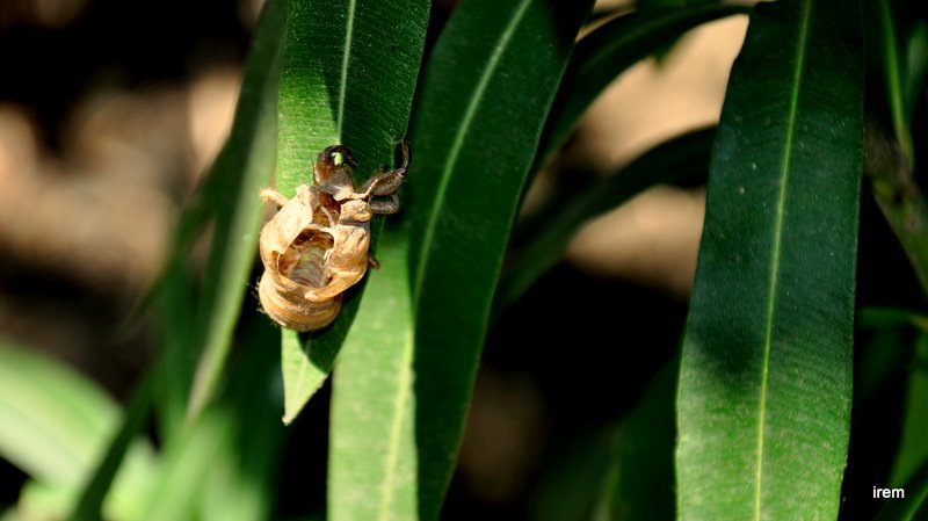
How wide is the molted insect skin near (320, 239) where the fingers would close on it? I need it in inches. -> roughly 0.6 inches
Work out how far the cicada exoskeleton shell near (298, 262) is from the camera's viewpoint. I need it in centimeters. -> 18.6 centimeters, roughly.
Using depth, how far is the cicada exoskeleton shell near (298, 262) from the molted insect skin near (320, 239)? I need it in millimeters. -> My estimate is 4 millimeters.
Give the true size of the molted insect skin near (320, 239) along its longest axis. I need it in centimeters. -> It measures roughly 2.8 centimeters.
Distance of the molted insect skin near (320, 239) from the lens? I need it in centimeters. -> Looks like 18.7 centimeters.
